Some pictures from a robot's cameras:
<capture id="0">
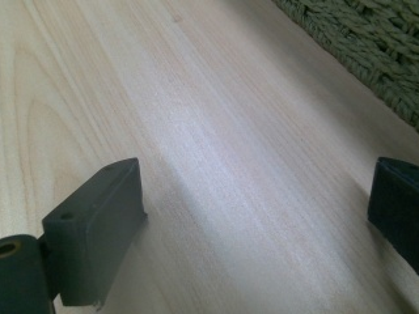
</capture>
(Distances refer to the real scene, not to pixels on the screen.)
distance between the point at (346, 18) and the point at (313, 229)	8.8 cm.
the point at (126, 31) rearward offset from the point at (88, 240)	9.1 cm.
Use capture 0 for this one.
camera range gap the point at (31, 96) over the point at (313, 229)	4.1 cm.
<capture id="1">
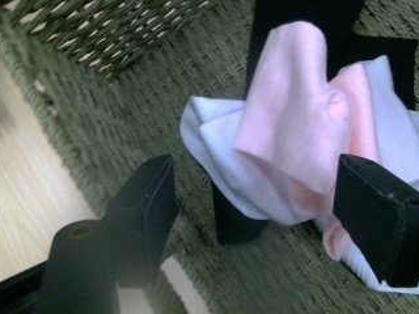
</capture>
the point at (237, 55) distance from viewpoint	22.6 cm.
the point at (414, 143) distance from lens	16.8 cm.
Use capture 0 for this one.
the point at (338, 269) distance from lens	8.9 cm.
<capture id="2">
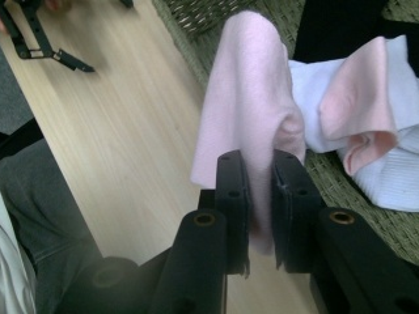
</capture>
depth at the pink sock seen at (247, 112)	11.2 cm.
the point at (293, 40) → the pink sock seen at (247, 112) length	22.2 cm.
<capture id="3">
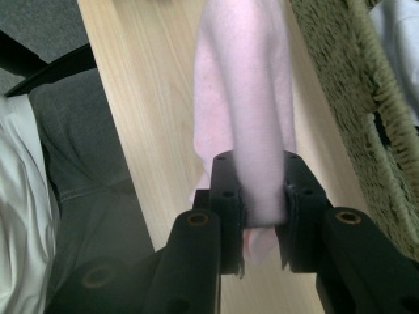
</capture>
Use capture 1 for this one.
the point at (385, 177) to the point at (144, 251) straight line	7.0 cm.
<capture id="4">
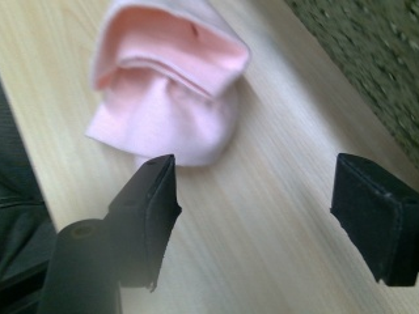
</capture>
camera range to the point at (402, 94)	11.3 cm.
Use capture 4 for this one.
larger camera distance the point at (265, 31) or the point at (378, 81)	The point at (265, 31).
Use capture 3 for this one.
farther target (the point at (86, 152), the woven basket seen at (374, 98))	The point at (86, 152).
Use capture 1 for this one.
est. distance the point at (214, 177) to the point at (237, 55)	10.2 cm.
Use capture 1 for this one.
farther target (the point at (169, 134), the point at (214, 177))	The point at (169, 134).
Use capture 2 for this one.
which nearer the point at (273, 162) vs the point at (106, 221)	The point at (273, 162).
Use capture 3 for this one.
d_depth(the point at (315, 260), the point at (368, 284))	3.0 cm.
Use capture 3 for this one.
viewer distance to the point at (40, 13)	116.9 cm.
